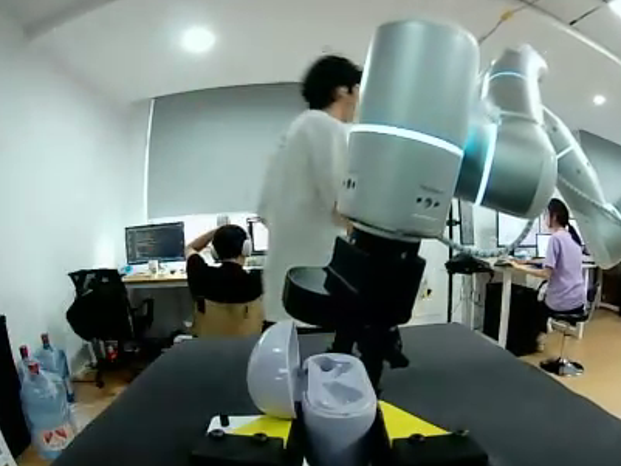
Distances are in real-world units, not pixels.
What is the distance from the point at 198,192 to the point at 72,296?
4.728ft

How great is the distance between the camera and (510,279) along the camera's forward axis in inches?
84.07

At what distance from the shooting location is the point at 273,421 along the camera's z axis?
0.093 m

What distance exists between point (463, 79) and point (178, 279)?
7.289 ft

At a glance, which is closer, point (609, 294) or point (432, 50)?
point (432, 50)

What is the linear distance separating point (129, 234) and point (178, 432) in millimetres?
2677

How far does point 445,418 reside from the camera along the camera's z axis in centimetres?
31.7

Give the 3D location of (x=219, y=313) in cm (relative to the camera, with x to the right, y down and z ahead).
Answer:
(-47.8, 40.4, 160.5)

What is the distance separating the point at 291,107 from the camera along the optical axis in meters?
2.925

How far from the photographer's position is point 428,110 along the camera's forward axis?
0.213 metres

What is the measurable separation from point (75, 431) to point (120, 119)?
2.769 m

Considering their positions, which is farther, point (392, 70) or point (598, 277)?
point (598, 277)

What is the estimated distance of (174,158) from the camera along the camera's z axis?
9.432ft

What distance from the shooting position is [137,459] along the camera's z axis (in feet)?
0.826

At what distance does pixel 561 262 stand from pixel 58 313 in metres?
3.478

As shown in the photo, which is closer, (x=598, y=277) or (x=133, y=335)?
(x=133, y=335)

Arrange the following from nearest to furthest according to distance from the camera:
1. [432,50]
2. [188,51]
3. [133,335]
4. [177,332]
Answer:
[432,50], [133,335], [188,51], [177,332]

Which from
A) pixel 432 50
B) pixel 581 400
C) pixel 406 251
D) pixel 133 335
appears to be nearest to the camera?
pixel 432 50

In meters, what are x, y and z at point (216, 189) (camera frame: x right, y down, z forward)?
(-0.854, -0.408, 2.866)

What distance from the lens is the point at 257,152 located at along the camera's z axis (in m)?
2.894

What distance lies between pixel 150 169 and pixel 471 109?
317.3 centimetres

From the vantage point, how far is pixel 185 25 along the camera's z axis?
1823 millimetres

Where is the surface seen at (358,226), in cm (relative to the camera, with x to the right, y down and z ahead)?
(3.9, -0.5, 26.5)
